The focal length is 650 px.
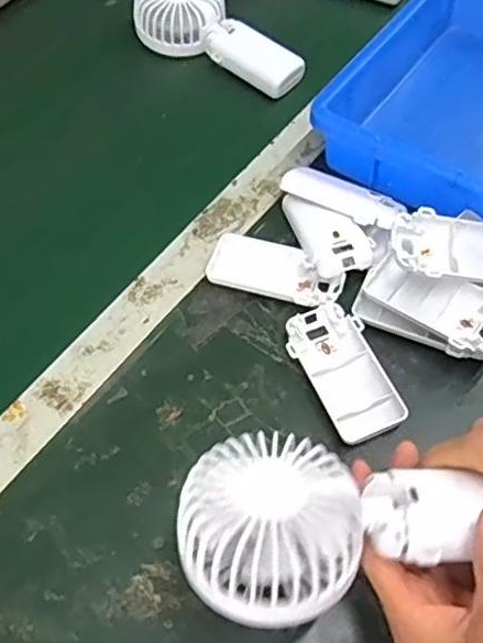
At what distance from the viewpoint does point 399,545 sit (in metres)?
0.300

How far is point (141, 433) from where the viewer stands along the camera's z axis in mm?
420

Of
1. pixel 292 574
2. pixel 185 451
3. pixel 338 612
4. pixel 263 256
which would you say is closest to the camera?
pixel 292 574

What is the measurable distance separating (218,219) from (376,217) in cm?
12.2

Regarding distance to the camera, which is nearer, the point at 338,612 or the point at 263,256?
the point at 338,612

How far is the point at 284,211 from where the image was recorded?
0.507 metres

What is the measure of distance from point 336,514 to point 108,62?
0.530m

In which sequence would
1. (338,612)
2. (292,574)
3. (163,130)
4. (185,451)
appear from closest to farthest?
1. (292,574)
2. (338,612)
3. (185,451)
4. (163,130)

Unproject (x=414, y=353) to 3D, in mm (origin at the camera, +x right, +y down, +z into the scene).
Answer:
(116, 21, 440)

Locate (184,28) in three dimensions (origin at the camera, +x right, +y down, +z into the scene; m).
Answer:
(-0.055, -0.284, 0.624)

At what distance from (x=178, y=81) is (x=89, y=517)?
420mm

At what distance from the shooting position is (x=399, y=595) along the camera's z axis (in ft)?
0.993

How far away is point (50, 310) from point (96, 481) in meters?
0.347

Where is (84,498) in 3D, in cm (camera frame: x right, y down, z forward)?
(-9.6, 10.8, 39.7)

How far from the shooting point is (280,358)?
0.444 m

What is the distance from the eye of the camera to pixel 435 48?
0.598 metres

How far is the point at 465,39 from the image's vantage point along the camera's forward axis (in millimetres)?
613

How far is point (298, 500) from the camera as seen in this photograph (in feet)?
0.971

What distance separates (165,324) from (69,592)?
18.3 cm

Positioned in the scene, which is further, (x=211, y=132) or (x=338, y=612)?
(x=211, y=132)

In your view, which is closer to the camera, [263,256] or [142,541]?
[142,541]

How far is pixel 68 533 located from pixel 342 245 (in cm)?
26.1

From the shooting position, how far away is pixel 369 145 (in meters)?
0.471
